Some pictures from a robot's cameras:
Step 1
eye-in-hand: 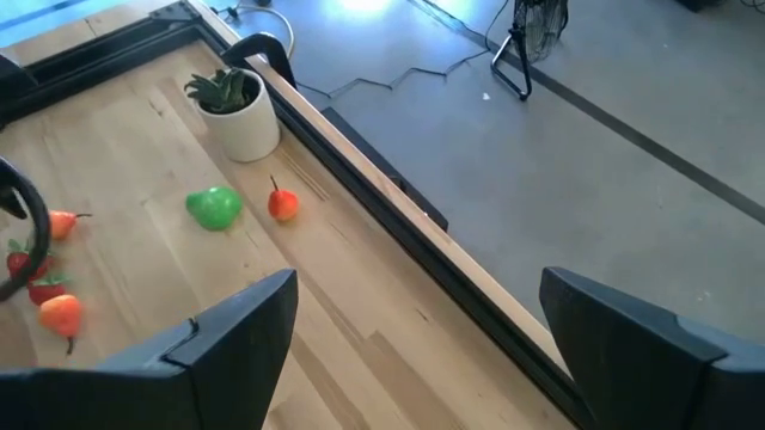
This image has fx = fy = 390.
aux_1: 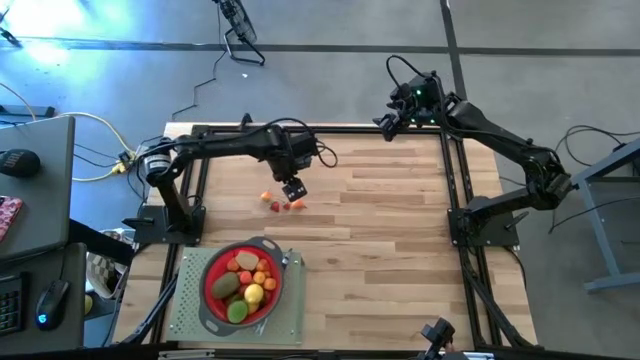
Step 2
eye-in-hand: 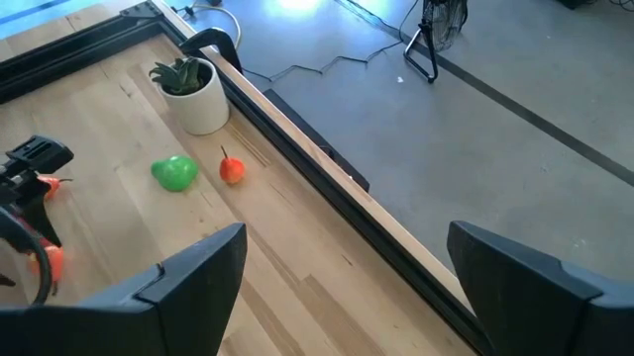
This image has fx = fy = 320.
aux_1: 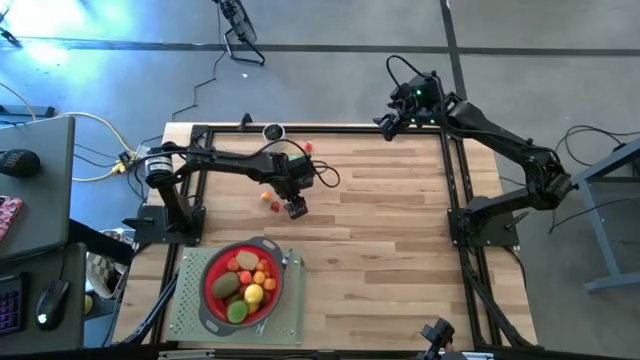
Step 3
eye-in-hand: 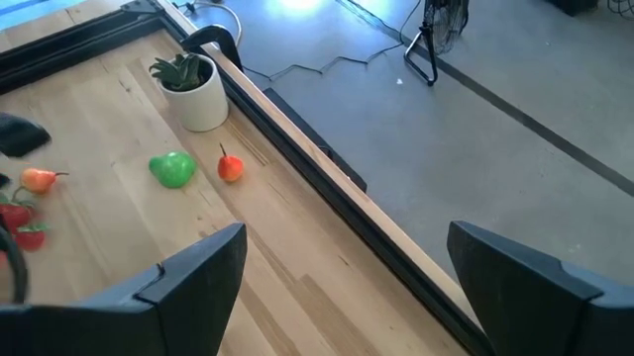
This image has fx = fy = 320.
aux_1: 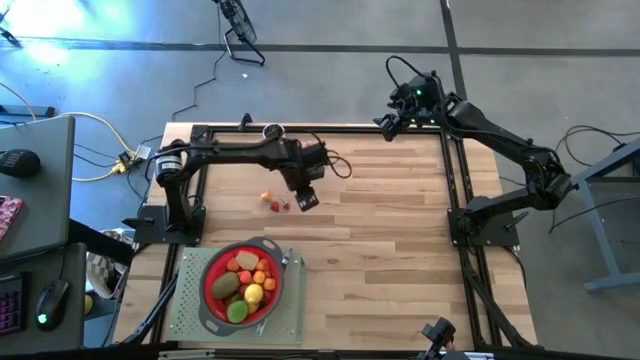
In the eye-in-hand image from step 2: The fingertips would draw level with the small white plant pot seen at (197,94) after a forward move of 31 centimeters.
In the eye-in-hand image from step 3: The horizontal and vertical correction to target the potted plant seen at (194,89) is 17 centimeters to the left and 2 centimeters up.
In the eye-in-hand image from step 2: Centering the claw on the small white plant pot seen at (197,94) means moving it 17 centimeters to the left and 1 centimeter up.
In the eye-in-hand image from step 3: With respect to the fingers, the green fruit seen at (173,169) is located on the left.
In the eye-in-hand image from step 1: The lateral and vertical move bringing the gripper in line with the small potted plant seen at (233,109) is 18 centimeters to the left and 2 centimeters up.
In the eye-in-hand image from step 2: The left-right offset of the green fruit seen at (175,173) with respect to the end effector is 19 centimeters to the left.
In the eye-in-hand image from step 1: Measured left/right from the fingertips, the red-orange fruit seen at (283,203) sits 12 centimeters to the left.
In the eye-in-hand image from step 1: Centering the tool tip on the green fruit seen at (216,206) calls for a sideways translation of 19 centimeters to the left.
